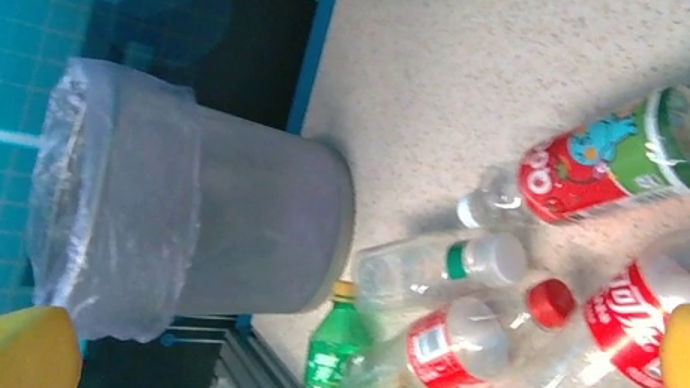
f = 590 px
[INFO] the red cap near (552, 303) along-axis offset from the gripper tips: 8.5in
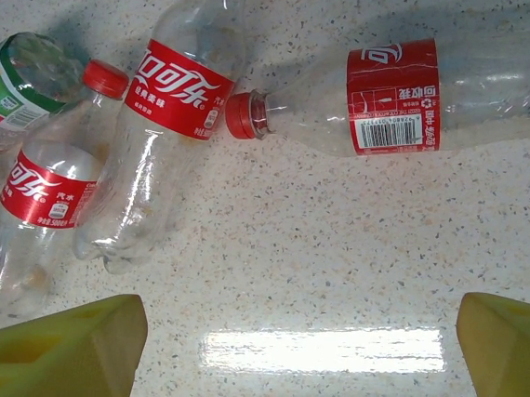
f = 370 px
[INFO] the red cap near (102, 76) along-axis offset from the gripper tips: 7.9in
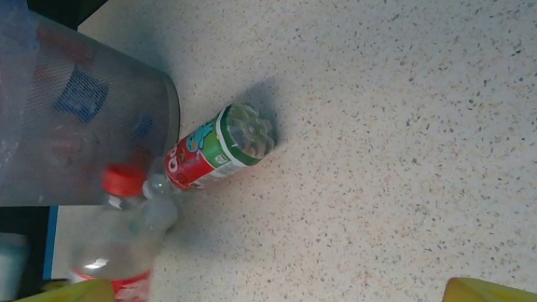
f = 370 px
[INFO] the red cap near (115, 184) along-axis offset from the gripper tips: 9.2in
